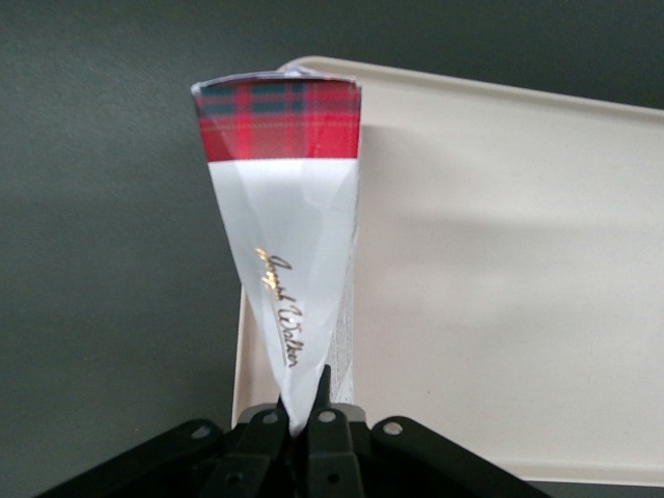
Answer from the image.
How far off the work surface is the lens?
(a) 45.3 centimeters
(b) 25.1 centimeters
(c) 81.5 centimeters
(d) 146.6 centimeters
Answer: b
